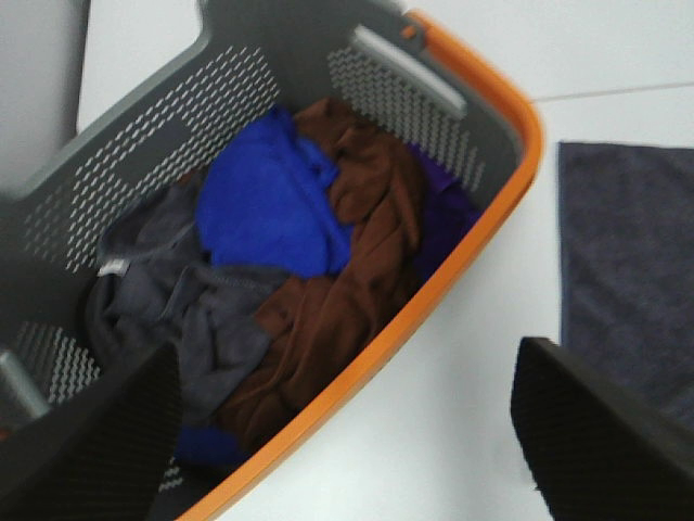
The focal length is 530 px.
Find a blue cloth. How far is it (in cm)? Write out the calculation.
Location: (264, 214)
Edge pixels: (251, 124), (283, 267)
Size in pixels = √((283 − 251)² + (267 − 124)²) = 147 px
Physical size ≈ 13.2 cm
Depth = focal length × physical size ÷ size in pixels = 530 × 13.2 ÷ 147 = 47.6 cm
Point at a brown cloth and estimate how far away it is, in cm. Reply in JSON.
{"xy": [319, 319], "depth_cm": 41.0}
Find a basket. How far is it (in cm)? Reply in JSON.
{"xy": [261, 53], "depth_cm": 46.0}
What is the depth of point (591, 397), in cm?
9.0
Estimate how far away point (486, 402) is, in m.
0.453
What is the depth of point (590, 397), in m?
0.091
